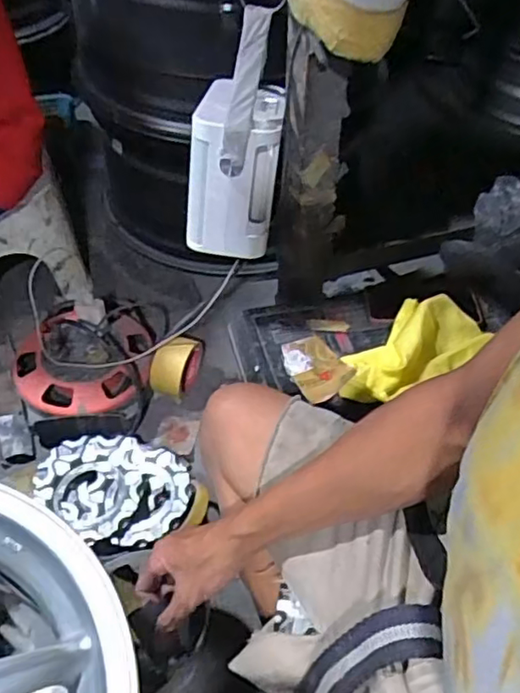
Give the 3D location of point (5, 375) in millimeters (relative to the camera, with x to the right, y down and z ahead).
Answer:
(-388, 43, 928)

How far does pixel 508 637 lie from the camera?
0.880ft

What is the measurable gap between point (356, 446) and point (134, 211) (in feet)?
2.543

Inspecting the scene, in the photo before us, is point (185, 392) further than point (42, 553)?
Yes

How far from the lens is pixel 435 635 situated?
411mm

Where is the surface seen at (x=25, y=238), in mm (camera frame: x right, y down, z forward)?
(-370, -172, 952)

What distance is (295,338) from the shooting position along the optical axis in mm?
788

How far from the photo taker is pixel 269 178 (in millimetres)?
684

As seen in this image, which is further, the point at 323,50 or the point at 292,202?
the point at 292,202

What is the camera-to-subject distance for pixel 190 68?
84.2cm

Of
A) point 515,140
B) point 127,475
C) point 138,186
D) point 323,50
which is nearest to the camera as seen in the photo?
point 323,50

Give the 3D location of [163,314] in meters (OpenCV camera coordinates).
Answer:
(-0.174, -0.059, 1.086)

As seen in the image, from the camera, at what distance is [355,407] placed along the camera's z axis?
0.741 metres

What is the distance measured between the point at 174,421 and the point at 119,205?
45.7 centimetres

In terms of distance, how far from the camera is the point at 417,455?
0.460m

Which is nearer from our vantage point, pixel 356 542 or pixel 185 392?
pixel 356 542

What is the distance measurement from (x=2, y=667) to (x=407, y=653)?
0.281 m

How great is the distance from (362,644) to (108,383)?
56.7 centimetres

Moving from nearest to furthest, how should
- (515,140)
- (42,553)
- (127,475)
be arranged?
(42,553) < (127,475) < (515,140)

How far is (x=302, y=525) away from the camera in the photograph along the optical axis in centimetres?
52.7

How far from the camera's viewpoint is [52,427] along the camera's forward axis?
86.1cm

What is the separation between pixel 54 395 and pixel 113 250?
0.389m

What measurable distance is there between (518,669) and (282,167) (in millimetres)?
587
